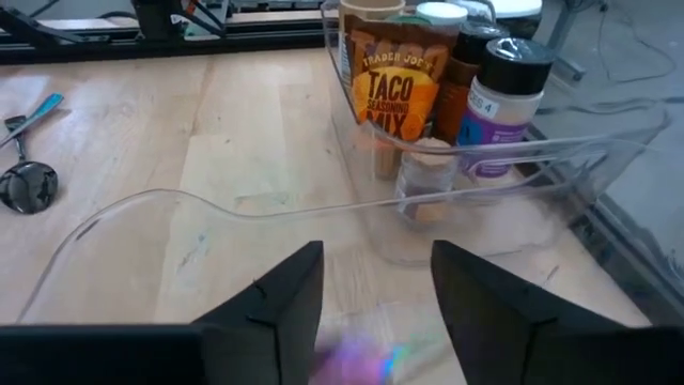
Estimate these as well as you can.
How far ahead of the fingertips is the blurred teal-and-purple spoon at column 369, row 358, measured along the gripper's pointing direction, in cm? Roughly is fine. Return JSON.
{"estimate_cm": 5}

